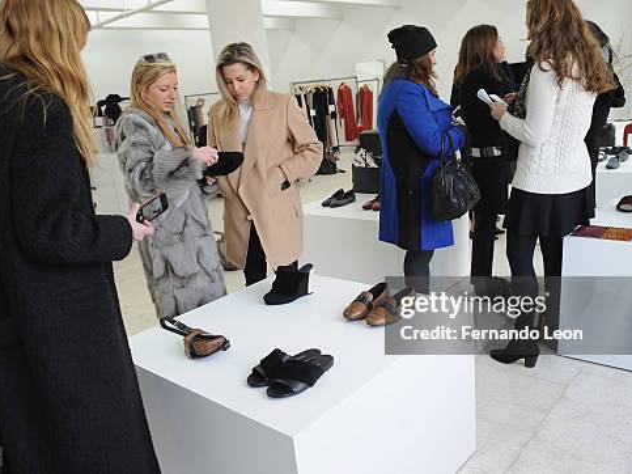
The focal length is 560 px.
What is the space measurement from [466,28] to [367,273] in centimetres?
806

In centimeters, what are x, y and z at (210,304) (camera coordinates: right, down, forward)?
(-38, 24, 202)

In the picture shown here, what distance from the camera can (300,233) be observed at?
8.25ft

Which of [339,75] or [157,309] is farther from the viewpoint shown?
[339,75]

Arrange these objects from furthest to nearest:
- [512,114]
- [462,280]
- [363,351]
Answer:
[462,280] → [512,114] → [363,351]

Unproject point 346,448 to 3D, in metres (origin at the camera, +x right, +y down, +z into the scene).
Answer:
(0.07, 0.51, 1.35)

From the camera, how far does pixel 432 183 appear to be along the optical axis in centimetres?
242

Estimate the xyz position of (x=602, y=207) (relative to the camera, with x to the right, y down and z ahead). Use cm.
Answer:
(147, -15, 289)

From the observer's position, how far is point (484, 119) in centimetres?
290

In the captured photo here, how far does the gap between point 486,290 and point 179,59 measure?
36.4 feet

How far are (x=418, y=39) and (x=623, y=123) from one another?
3.76 meters

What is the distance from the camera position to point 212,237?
2.08 metres

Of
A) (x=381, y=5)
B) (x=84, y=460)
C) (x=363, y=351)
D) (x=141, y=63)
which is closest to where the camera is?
(x=84, y=460)

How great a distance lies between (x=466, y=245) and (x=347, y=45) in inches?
379

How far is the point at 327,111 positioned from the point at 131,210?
931 cm

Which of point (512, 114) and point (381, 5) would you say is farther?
point (381, 5)

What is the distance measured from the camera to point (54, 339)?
1094 mm

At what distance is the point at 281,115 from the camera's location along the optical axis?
2376 millimetres

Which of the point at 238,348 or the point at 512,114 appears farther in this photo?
the point at 512,114

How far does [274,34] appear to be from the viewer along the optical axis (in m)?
13.5

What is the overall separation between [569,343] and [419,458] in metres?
1.26

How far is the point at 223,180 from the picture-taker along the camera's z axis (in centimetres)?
236

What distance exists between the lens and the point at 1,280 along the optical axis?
1.09 m
